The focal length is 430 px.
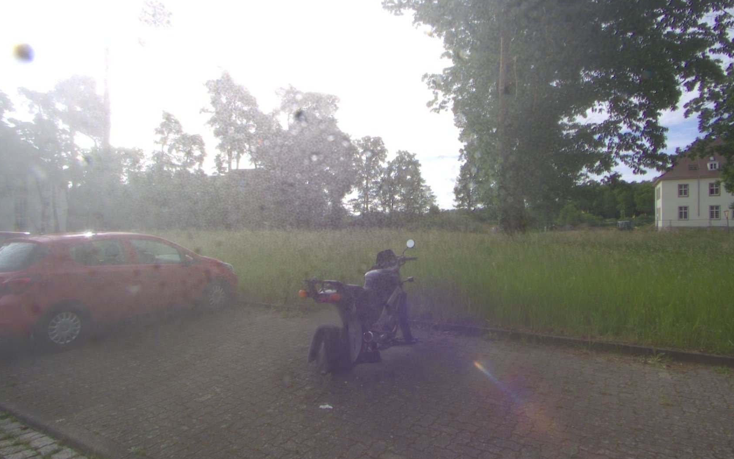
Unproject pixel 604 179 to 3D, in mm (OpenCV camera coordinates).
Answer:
(13819, -2787, 25697)

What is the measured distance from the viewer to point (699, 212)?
7677cm

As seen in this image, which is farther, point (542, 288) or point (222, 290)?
point (222, 290)

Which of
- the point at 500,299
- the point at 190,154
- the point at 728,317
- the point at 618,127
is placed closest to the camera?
the point at 728,317

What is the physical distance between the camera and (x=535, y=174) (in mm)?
20382

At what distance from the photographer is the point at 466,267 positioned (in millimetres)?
7027

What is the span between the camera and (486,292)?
6.71 metres

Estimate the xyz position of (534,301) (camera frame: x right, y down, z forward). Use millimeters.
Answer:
(2348, 975, 6181)

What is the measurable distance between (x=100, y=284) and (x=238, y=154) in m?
47.9

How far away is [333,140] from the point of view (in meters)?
52.0

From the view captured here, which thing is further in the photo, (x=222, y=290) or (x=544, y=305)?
(x=222, y=290)

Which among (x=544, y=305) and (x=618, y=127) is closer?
(x=544, y=305)

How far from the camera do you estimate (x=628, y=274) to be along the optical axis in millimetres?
6612

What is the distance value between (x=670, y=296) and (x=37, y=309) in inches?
317

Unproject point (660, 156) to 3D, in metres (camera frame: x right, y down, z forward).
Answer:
(15.83, -3.79, 23.84)

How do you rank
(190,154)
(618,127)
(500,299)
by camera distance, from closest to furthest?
(500,299) → (618,127) → (190,154)

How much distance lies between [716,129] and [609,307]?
44.9m

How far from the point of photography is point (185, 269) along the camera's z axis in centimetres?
702

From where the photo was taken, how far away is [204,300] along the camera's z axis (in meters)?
7.32

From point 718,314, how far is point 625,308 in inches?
38.5

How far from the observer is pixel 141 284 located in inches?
248

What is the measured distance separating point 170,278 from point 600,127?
83.0ft

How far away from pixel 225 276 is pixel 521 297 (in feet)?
16.5
